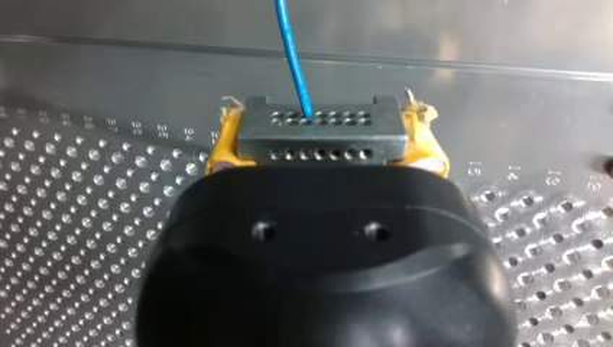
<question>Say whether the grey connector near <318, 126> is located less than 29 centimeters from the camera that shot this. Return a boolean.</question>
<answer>True</answer>
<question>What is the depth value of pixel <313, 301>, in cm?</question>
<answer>The camera is 6.7 centimeters from pixel <313, 301>.</answer>
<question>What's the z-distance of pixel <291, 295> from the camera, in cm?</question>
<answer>Looks like 6.8 centimeters.</answer>
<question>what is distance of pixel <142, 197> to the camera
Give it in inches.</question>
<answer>Close to 12.7 inches.</answer>
